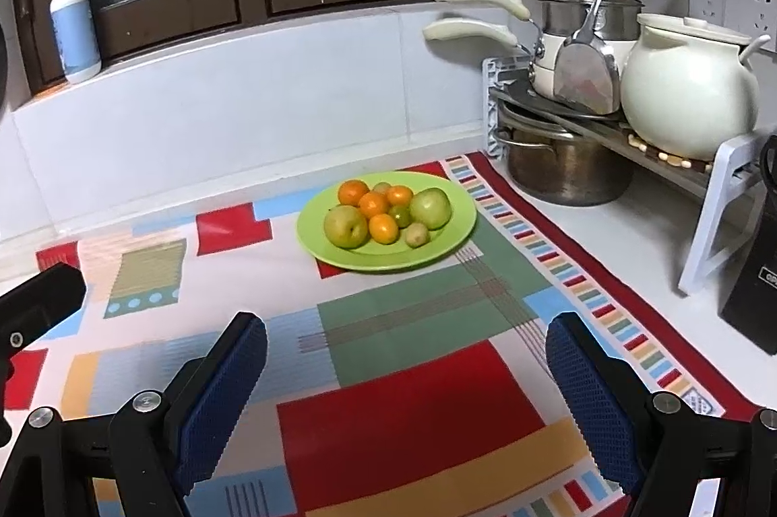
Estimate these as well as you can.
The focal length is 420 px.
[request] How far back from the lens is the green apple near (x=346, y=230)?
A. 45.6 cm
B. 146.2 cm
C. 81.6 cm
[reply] A.
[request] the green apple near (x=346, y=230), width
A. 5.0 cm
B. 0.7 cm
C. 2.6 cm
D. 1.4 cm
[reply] A.
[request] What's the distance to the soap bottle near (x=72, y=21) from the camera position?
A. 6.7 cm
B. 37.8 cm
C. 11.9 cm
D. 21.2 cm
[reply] B.
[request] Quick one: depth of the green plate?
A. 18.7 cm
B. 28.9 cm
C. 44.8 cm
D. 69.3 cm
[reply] C.
